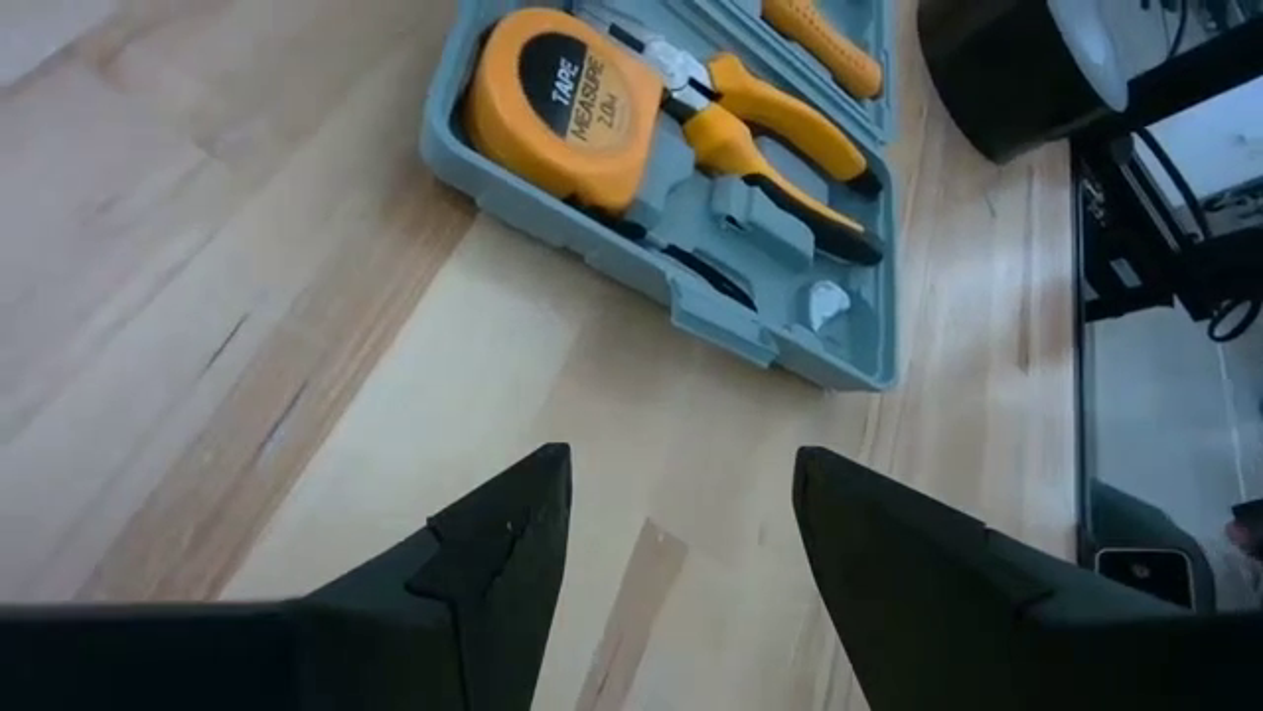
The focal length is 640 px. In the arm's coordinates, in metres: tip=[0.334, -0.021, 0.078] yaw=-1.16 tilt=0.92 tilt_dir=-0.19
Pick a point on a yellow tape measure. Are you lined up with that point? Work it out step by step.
Yellow tape measure: pixel (563, 109)
Going straight down, the gripper lands at: (490, 520)
Gap right in the picture ≈ -0.002 m
Gap up in the picture ≈ 0.115 m
Picture right, in the arm's axes = (cos(yaw), sin(yaw)) = (cos(-1.16), sin(-1.16)) = (0.399, -0.917)
Picture up, in the arm's axes = (-sin(yaw), cos(yaw)) = (0.917, 0.399)
Move = gap right · picture right + gap up · picture up = -0.002 · (0.399, -0.917) + 0.115 · (0.917, 0.399) = (0.105, 0.048) m
New position = tip + move = (0.334, -0.021) + (0.105, 0.048) = (0.439, 0.027) m
Distance to move = √(0.105² + 0.048²) = 0.115 m
Lined up (within 0.02 m)? 0.115 ≥ 0.02, so no
